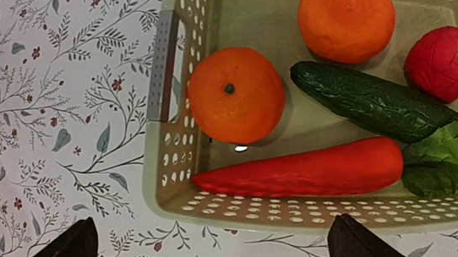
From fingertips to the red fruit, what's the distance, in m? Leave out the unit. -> 0.21
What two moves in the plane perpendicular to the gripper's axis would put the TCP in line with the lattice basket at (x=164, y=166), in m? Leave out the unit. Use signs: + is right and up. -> (-0.03, -0.04)
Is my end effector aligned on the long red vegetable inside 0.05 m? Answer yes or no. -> no
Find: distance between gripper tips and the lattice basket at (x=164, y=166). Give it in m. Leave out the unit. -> 0.10
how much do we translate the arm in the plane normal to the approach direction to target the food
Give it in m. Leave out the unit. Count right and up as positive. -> (0.10, 0.05)
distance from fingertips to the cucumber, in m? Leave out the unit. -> 0.17
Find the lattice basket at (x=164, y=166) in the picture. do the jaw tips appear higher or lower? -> lower
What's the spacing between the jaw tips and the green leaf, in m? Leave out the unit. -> 0.21
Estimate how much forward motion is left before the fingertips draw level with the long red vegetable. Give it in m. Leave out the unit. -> 0.09
